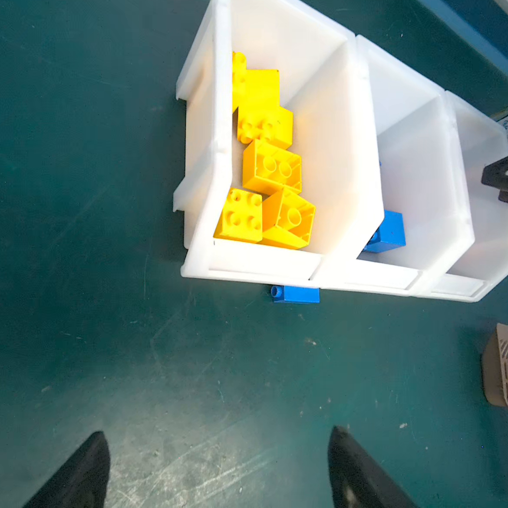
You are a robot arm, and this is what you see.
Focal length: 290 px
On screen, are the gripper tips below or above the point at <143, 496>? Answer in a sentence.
The gripper tips appear above the point at <143, 496> in the shot.
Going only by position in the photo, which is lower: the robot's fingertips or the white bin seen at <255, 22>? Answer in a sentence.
In the photo, the robot's fingertips appear lower than the white bin seen at <255, 22>.
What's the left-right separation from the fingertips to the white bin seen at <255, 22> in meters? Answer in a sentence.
The horizontal offset in the image from the tool tip to the white bin seen at <255, 22> is 0.030m to the right.
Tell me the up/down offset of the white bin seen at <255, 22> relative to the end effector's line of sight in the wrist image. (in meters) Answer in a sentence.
Relative to where the jaws point in the wrist view, the white bin seen at <255, 22> is 0.140m up.
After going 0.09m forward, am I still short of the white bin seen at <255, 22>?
Yes.
